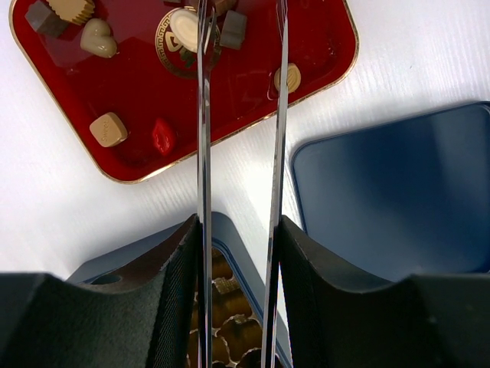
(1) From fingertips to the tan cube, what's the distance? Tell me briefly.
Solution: I'd put it at 17.4 cm.
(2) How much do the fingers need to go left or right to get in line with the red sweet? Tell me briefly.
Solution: It comes to 6.7 cm to the left.
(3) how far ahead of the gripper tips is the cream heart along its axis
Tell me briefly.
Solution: I'd say 16.1 cm.
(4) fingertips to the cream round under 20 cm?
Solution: yes
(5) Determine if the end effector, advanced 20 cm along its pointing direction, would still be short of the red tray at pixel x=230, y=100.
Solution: no
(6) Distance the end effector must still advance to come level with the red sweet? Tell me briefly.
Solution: 11.8 cm in the pointing direction.
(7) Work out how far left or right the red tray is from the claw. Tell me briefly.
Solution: It's 0.8 cm to the left.
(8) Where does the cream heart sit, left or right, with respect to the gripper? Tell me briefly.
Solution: Left.
